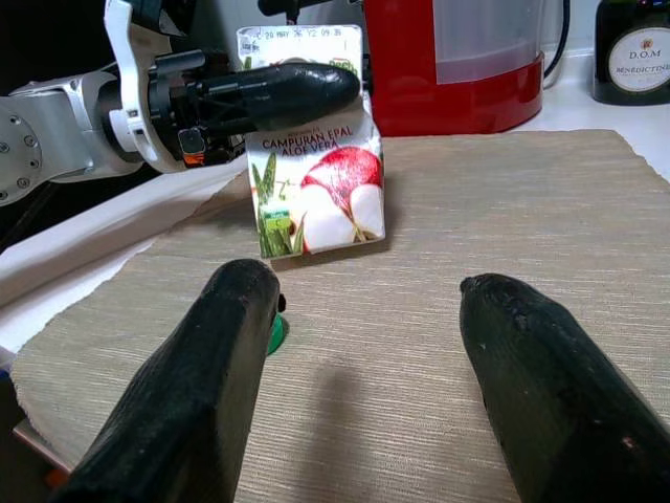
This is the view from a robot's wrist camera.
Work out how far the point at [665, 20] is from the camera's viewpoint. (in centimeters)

I'd estimate 36.5 centimeters.

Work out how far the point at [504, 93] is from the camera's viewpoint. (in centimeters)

I'd estimate 39.1 centimeters.

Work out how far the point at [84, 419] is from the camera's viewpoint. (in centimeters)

I'd estimate 18.0 centimeters.

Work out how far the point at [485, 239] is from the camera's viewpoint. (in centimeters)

I'd estimate 23.1 centimeters.

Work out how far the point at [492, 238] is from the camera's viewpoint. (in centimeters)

I'd estimate 23.1 centimeters.

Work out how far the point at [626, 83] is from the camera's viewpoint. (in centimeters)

I'd estimate 40.2 centimeters.

